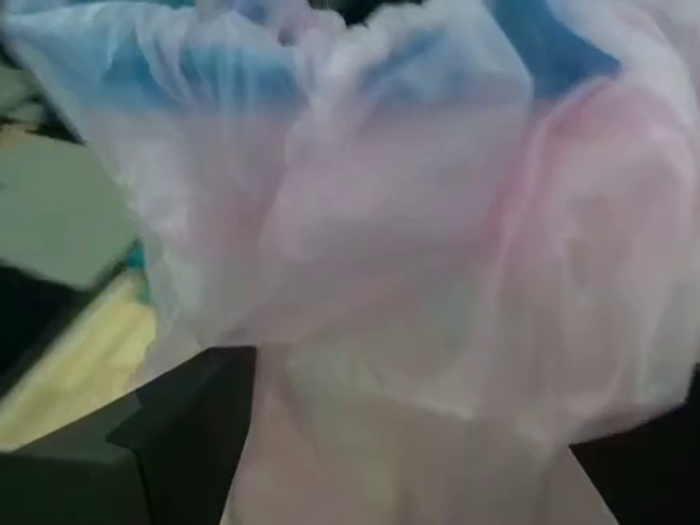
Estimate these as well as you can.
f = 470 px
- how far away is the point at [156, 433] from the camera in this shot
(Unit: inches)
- It's about 2.6 inches away.
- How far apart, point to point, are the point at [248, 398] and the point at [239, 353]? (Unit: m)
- Somewhere around 0.011 metres.
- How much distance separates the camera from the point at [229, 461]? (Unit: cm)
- Depth: 9.0 centimetres.
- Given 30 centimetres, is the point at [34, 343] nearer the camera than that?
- nope
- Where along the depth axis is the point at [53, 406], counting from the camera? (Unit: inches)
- 14.5 inches from the camera.
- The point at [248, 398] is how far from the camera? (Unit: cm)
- Roughly 9.9 centimetres.
